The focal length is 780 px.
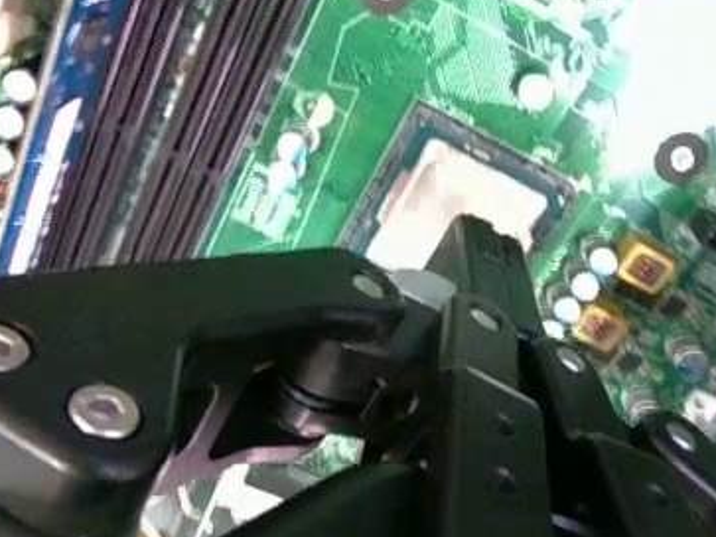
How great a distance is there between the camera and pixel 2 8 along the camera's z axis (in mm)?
155

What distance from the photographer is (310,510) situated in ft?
0.25

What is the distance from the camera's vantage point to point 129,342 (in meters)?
0.08

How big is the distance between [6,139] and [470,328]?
0.12 meters

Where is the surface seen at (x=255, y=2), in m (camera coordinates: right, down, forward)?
(-0.020, -0.053, 0.163)

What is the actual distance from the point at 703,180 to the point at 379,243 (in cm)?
7.6

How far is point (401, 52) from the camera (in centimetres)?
16.9

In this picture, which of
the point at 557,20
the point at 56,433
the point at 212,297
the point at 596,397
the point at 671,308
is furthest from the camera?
the point at 671,308

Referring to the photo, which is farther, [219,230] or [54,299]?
[219,230]

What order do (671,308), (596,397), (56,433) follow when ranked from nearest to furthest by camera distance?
(56,433) → (596,397) → (671,308)

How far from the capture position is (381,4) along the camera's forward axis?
0.542 feet

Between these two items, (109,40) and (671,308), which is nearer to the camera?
(109,40)

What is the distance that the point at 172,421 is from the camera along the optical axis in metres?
0.08

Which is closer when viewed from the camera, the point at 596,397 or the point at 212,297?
the point at 212,297

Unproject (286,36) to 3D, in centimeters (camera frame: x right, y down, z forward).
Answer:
(-1.4, -4.8, 16.8)

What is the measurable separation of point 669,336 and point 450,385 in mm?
121

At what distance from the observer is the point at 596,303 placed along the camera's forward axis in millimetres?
185

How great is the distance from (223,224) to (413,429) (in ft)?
0.33

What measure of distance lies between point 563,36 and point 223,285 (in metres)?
0.10

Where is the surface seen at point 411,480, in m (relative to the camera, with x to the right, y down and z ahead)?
(0.006, 0.023, 0.084)

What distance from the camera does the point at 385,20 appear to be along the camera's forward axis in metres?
0.17

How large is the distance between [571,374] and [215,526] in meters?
0.12

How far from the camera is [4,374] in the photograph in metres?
0.07
